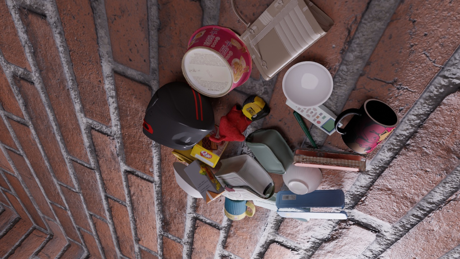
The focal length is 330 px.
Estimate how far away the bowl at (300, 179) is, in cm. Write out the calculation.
Opposite edges: (282, 178), (322, 178)
Physical span: about 11.7 cm
Apparent span = 322 - 282 = 40 px
Depth = focal length * physical span / apparent span = 330 * 11.7 / 40 = 96.5 cm
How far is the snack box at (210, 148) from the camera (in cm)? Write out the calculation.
Opposite edges: (218, 126), (199, 160)
Physical span: about 11.5 cm
Apparent span = sqrt((218 - 199)^2 + (160 - 126)^2) = 39 px
Depth = focal length * physical span / apparent span = 330 * 11.5 / 39 = 97.3 cm
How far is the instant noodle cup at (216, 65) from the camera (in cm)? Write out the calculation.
Opposite edges: (215, 25), (215, 97)
Physical span: about 17.8 cm
Apparent span = 97 - 25 = 72 px
Depth = focal length * physical span / apparent span = 330 * 17.8 / 72 = 81.6 cm
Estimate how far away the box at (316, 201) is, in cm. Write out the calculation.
Opposite edges: (276, 204), (344, 204)
Physical span: about 21.0 cm
Apparent span = 344 - 276 = 68 px
Depth = focal length * physical span / apparent span = 330 * 21.0 / 68 = 101.9 cm
